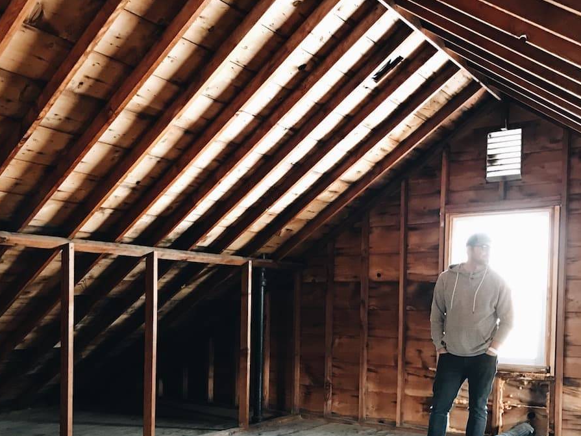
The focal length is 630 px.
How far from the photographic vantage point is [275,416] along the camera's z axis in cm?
586

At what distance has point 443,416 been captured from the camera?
399 cm

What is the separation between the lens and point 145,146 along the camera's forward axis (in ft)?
11.6

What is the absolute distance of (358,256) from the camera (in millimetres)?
5821

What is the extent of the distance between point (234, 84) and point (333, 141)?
1071 mm

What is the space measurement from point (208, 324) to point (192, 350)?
1.34 feet

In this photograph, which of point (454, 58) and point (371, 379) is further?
point (371, 379)

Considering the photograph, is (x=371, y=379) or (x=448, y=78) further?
(x=371, y=379)

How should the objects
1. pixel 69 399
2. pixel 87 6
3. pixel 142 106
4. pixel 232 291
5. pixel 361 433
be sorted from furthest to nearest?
pixel 232 291
pixel 361 433
pixel 69 399
pixel 142 106
pixel 87 6

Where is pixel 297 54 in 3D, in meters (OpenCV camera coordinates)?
(0.04, -0.92, 3.54)

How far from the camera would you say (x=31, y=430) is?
5.12m

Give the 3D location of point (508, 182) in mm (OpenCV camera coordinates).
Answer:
(1769, -289, 5169)

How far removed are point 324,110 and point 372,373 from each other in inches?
105

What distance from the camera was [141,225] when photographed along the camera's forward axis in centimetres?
449

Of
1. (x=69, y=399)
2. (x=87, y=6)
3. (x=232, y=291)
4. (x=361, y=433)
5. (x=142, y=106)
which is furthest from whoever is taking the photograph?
(x=232, y=291)

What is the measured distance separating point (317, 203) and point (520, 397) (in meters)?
2.22

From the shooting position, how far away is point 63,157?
3.47 meters

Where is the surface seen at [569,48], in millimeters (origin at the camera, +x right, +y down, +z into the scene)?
(1045, -635, 2404)

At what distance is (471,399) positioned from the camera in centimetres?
397

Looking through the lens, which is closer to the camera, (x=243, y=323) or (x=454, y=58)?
(x=454, y=58)

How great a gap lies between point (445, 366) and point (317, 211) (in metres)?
1.87

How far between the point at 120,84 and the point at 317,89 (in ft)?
4.11

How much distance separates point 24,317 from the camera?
4870 mm
